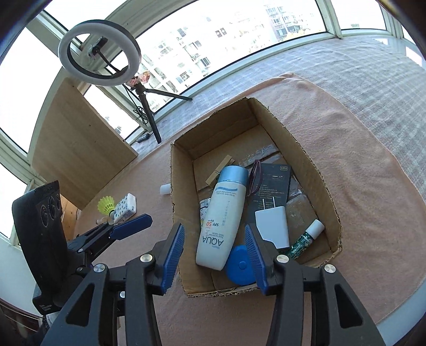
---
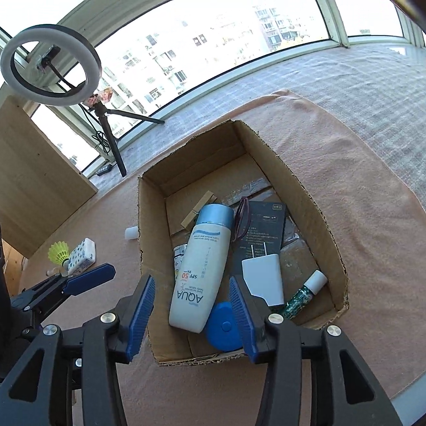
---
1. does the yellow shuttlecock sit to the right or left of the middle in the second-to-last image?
left
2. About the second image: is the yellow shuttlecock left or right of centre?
left
